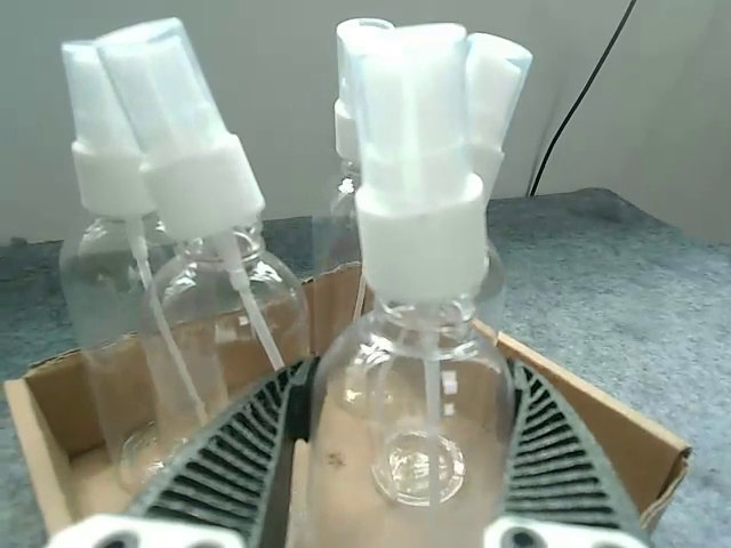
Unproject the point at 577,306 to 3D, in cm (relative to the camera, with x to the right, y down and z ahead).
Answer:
(11.9, 1.9, 31.0)

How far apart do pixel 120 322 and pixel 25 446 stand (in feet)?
0.13

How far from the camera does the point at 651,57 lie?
1.543ft

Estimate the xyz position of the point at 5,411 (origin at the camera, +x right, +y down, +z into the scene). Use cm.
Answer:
(-15.1, 5.6, 20.8)

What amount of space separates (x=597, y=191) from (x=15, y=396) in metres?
0.50

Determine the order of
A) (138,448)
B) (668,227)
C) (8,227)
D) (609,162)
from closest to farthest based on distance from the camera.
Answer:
(138,448)
(8,227)
(668,227)
(609,162)

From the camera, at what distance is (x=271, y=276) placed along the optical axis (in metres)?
0.12

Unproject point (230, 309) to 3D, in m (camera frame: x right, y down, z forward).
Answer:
(-0.035, 0.008, 0.121)

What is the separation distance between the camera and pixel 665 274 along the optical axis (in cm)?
35.6

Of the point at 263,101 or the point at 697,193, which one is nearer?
the point at 263,101

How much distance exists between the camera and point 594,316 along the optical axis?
0.30 metres

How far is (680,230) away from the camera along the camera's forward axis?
1.412 ft

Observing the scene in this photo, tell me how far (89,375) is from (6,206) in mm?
240

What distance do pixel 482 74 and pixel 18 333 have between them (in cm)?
25.2

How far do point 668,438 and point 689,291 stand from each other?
0.21 metres

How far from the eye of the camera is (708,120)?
1.757ft

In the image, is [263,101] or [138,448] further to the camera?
[263,101]

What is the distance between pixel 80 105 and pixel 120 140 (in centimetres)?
1.2

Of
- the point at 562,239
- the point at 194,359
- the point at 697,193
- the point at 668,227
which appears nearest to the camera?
the point at 194,359

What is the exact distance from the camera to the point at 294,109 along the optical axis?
1.232ft

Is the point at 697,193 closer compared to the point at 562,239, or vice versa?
the point at 562,239

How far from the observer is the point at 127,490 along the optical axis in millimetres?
178

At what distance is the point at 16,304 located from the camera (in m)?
0.28
